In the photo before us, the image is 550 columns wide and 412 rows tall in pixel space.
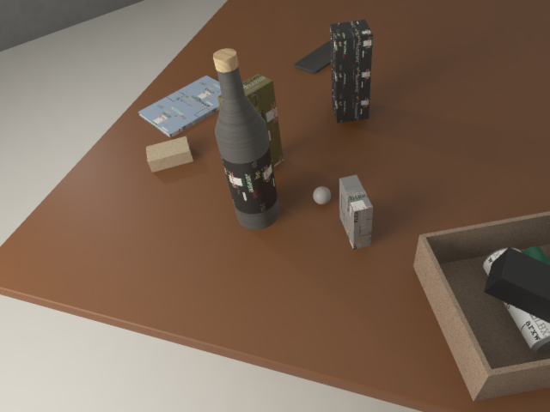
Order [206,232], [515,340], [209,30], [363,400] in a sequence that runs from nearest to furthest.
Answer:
1. [515,340]
2. [206,232]
3. [363,400]
4. [209,30]

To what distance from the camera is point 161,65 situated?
2519mm

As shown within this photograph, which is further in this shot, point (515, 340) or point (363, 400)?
point (363, 400)

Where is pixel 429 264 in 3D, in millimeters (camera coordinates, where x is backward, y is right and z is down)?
(-581, 208, 79)

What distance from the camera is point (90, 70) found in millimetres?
2579

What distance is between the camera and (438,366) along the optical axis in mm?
546

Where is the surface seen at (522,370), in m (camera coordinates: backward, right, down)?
(-0.461, 0.265, 0.176)

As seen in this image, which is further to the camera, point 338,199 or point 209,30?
point 209,30

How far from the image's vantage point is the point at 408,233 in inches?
27.38

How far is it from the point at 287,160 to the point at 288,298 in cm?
31.2

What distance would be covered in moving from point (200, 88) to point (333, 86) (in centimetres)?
35.4

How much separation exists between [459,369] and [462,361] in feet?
0.073

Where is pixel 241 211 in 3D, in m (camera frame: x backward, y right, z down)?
(-0.715, -0.055, 0.009)

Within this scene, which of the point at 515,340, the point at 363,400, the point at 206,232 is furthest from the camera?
the point at 363,400

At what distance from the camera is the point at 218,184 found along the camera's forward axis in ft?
2.720

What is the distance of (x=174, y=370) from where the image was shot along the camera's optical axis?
122.8cm

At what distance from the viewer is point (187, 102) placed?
103.0 centimetres

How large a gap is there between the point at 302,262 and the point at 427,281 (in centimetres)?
18.7

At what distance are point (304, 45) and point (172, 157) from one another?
1.797 feet

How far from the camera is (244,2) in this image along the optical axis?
1.440 m

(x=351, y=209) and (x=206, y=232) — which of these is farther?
(x=206, y=232)

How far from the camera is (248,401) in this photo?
1.145m

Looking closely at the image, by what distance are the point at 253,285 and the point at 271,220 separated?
0.408 ft
